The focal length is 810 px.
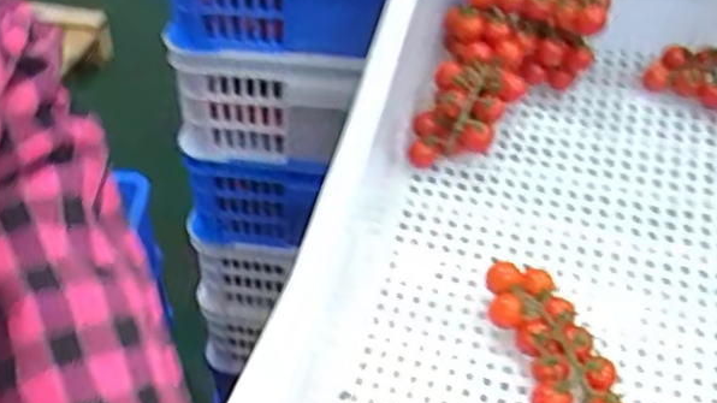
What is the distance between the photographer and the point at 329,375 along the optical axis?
0.58 m

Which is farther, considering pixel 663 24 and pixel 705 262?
pixel 663 24

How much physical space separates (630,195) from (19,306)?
516mm

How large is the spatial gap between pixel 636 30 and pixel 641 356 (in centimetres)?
30.6

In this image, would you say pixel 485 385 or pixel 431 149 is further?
pixel 431 149

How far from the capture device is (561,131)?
2.372 feet

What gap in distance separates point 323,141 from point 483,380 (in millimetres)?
427

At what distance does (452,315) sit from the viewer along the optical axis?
61.8 centimetres

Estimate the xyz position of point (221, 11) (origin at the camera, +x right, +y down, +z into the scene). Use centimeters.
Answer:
(-14.7, -20.3, 86.6)

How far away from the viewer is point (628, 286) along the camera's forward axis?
2.083 feet

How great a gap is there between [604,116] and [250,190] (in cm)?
45.4

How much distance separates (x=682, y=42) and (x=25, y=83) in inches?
23.54

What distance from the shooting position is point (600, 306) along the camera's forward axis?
625 mm

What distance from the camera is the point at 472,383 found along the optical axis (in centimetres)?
58.3

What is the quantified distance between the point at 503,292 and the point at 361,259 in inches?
4.41

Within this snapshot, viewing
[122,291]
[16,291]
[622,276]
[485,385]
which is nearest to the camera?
[16,291]

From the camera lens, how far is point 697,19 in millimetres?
744

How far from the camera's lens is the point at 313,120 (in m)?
0.93

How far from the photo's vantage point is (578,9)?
2.264 ft

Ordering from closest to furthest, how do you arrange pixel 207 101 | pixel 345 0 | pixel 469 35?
pixel 469 35 → pixel 345 0 → pixel 207 101

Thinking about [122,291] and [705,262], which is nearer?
[122,291]

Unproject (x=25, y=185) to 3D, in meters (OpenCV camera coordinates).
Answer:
(-0.146, -0.007, 0.340)

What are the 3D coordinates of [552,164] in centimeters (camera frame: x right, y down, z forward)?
(15.9, -3.0, 70.7)
